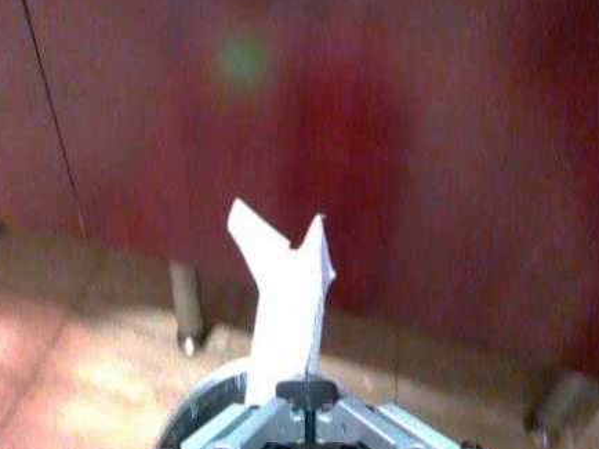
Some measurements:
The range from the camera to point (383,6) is 42 cm.
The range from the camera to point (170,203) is 59 cm.
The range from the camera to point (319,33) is 44 cm.
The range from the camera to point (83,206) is 62 cm.
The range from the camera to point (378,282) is 58 cm.
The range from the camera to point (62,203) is 62 cm.
